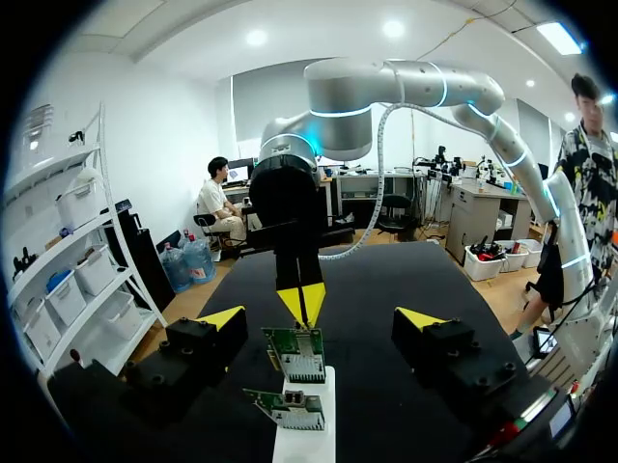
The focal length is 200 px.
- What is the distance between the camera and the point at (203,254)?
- 173.0 centimetres
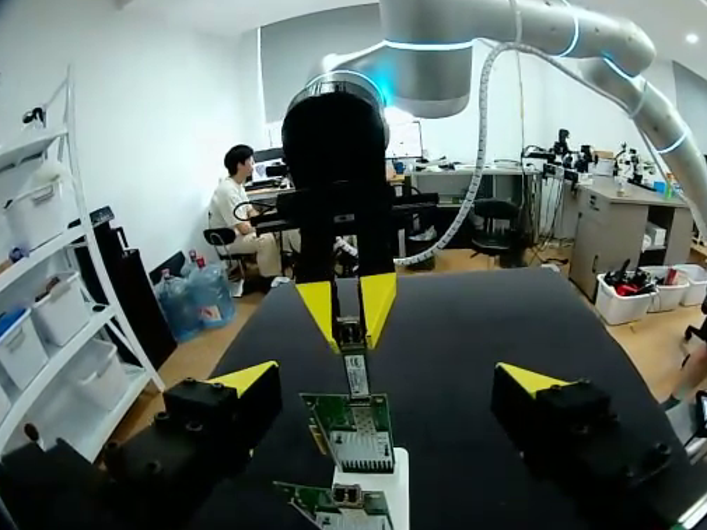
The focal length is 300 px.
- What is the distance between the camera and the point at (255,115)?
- 285.7 centimetres
